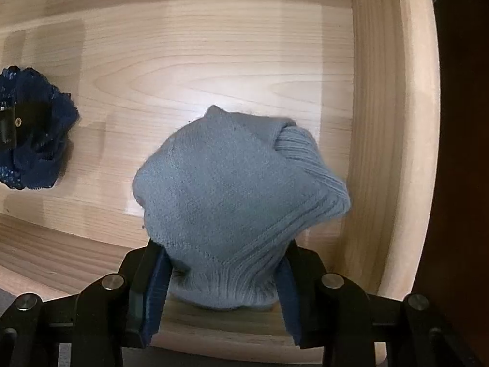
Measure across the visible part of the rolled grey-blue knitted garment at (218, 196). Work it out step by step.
Physical span: about 5.4 cm
Edge pixels: (157, 148), (285, 249)
Span in pixels = sqrt((285 - 157)^2 + (249 - 148)^2) = 163 px
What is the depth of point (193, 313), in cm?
11.3
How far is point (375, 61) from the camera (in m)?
0.121
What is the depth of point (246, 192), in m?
0.088
